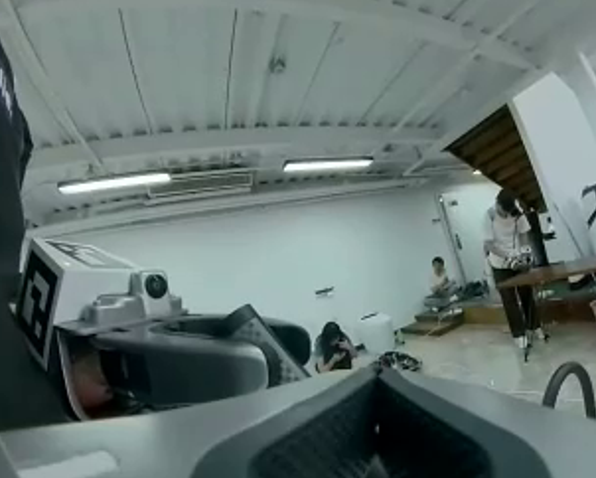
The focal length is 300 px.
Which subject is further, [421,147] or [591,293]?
[421,147]

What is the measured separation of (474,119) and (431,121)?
2.122 ft

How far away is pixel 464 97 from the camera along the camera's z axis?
305.7cm

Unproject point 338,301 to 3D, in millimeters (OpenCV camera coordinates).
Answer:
(606, 979, 4636)

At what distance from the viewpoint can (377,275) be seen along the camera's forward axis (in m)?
4.720

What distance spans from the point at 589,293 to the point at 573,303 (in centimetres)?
22.8

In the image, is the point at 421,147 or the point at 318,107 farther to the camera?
the point at 421,147

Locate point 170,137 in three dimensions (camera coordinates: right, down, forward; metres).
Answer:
(-1.334, -1.004, 3.014)

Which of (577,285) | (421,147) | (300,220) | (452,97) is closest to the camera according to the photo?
(577,285)

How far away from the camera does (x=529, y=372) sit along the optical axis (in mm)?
1821

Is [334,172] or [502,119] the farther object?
[334,172]

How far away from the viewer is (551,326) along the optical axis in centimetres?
238.6

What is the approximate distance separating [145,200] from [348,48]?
3233mm

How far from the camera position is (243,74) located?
2367 millimetres

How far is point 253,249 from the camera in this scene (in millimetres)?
4603

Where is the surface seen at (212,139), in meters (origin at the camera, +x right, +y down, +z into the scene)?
(-0.924, -1.017, 3.110)

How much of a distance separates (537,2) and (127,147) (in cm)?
404.1

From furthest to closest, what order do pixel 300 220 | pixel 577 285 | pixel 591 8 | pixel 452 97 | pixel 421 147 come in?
pixel 300 220, pixel 421 147, pixel 452 97, pixel 577 285, pixel 591 8

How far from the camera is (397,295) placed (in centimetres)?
469.1

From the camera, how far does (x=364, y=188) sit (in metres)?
4.732

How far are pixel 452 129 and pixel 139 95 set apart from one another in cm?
359.7

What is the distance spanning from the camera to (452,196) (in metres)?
4.667

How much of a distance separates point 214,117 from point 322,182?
226.7cm
